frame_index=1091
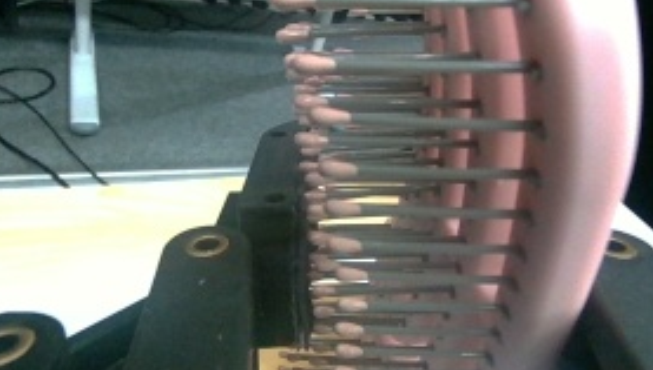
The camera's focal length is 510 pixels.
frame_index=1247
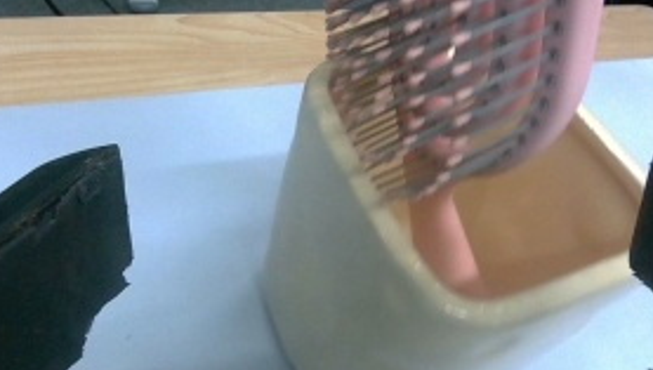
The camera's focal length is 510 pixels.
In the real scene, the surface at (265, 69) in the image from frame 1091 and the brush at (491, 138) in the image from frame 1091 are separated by 5.8 feet, point to point.
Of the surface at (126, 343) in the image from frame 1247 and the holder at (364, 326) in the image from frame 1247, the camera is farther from the surface at (126, 343) in the image from frame 1247.
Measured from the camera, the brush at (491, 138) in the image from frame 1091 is 0.2 feet away.
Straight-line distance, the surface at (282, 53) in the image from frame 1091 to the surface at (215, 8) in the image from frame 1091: 1.2 feet.
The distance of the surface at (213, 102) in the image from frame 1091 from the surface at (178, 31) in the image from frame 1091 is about 1.4 feet.
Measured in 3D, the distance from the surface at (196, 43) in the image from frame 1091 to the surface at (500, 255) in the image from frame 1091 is 6.0 feet.
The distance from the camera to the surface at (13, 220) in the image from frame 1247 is 0.2 feet.
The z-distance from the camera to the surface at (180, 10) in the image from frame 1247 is 4.2 feet.
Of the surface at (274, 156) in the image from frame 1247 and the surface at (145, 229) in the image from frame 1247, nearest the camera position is the surface at (145, 229) in the image from frame 1247.
